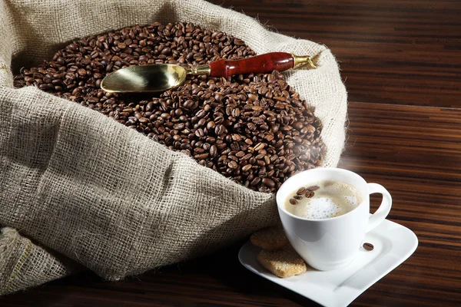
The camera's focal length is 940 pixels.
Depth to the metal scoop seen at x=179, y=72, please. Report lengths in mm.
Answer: The camera is separated from the metal scoop seen at x=179, y=72 by 1007 mm.
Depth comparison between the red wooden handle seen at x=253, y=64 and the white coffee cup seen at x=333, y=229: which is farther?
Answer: Between the red wooden handle seen at x=253, y=64 and the white coffee cup seen at x=333, y=229, the more distant from the lens is the red wooden handle.
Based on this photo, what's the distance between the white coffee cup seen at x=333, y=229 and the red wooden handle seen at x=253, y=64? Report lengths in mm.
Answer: The 3D distance between the white coffee cup seen at x=333, y=229 and the red wooden handle seen at x=253, y=64 comes to 272 mm.
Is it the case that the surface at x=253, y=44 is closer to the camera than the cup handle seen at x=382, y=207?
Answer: No
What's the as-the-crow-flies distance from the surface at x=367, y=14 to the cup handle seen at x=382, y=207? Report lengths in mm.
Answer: The actual distance between the surface at x=367, y=14 and the cup handle seen at x=382, y=207 is close to 552 mm.
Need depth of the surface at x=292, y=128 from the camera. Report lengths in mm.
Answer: The surface at x=292, y=128 is at a depth of 926 mm.
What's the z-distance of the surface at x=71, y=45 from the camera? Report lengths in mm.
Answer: The camera is separated from the surface at x=71, y=45 by 1090 mm.
